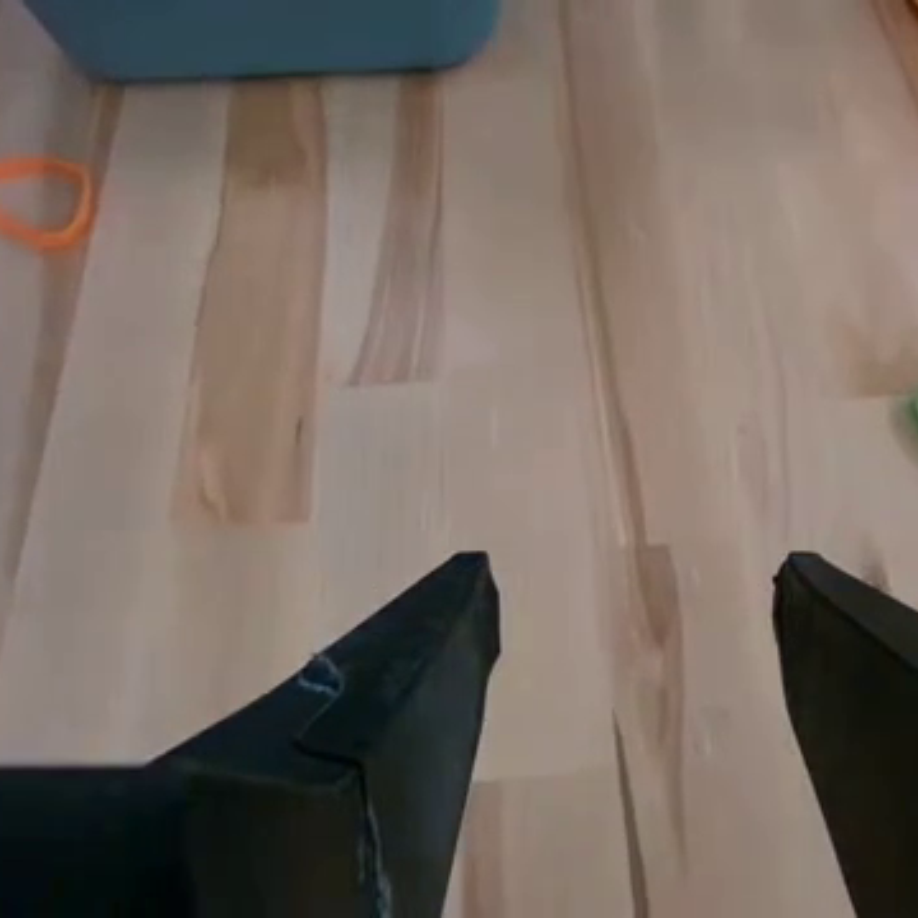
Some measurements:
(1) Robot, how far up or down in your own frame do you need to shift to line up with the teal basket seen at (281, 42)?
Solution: 9 cm up
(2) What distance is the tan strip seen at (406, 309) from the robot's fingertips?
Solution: Approx. 21 cm
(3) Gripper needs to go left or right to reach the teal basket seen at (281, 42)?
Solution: Left
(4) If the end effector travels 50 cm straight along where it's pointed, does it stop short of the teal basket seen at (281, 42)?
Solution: No
